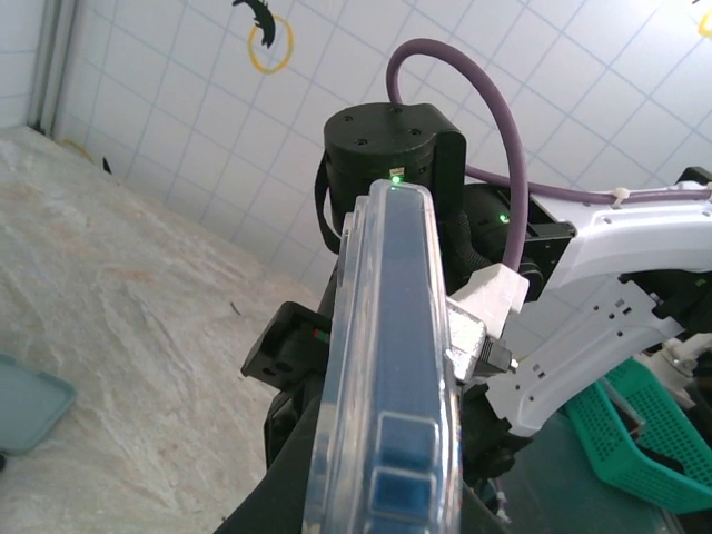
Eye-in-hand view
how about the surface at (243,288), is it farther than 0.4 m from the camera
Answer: Yes
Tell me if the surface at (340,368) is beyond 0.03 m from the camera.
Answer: Yes
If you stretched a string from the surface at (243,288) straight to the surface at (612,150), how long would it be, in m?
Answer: 0.597 m
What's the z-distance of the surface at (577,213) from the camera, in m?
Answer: 0.301 m
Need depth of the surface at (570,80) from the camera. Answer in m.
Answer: 0.620 m
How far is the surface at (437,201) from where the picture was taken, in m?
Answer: 0.237 m
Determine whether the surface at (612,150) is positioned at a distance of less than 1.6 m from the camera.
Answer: Yes
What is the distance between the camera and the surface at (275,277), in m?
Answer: 0.719 m
